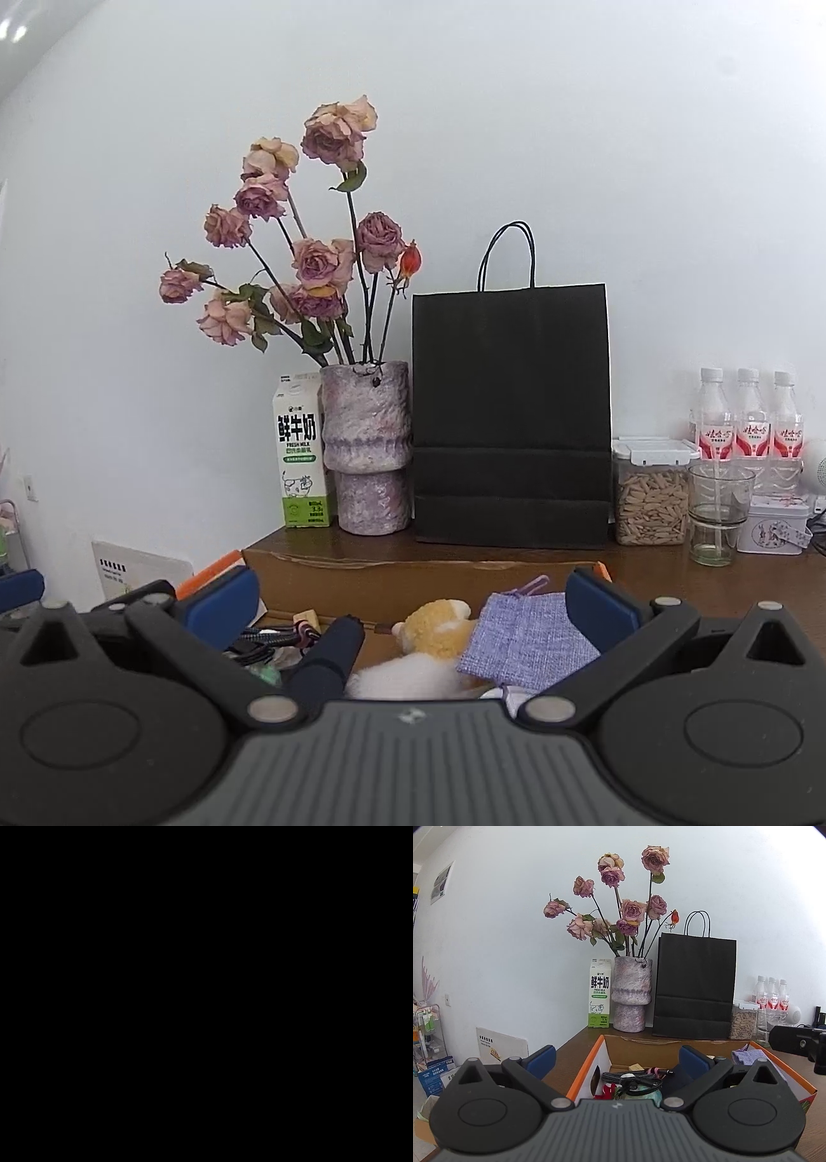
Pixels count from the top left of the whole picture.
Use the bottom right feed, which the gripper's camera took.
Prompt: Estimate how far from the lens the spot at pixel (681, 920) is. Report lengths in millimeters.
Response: 635 mm

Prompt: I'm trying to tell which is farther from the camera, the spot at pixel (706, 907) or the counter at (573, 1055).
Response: the spot at pixel (706, 907)

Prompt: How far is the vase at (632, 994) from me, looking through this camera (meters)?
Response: 0.592 m

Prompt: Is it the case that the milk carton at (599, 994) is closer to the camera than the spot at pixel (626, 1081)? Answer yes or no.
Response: no

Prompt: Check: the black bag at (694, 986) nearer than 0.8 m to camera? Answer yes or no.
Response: yes

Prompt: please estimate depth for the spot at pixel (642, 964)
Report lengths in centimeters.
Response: 58.0 cm

